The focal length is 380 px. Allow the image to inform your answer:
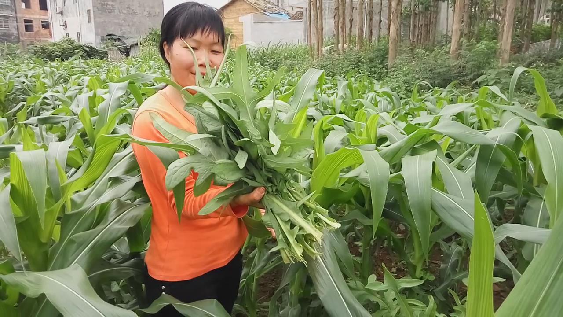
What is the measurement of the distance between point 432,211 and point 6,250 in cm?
138

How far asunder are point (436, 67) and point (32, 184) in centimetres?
526

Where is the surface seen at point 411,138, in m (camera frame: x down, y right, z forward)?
(-0.06, 0.35, 1.03)

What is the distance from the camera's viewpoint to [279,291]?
4.09ft

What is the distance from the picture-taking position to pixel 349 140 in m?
1.38

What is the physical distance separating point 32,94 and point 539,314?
13.0 feet

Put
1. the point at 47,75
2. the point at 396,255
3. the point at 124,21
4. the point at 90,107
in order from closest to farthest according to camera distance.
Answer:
the point at 396,255 < the point at 90,107 < the point at 47,75 < the point at 124,21

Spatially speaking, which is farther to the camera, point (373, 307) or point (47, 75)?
point (47, 75)

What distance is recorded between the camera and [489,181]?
3.37 feet

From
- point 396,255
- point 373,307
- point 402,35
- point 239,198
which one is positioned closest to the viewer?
point 239,198

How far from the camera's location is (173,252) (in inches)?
40.0

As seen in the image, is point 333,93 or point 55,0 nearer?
point 333,93

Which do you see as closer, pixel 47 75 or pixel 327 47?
pixel 47 75

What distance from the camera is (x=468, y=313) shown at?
0.52 m

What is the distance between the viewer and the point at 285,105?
31.5 inches

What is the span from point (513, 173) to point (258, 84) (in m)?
2.87

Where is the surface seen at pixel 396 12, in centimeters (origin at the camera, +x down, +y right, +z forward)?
(-239, 188, 627)

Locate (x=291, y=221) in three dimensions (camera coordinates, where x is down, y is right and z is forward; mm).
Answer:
(121, 19, 734)

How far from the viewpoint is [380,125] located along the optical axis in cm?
161

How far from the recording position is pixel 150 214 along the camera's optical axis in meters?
1.16

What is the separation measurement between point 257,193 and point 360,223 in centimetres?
78

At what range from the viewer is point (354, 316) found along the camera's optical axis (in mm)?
829

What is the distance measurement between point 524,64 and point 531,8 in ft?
10.0
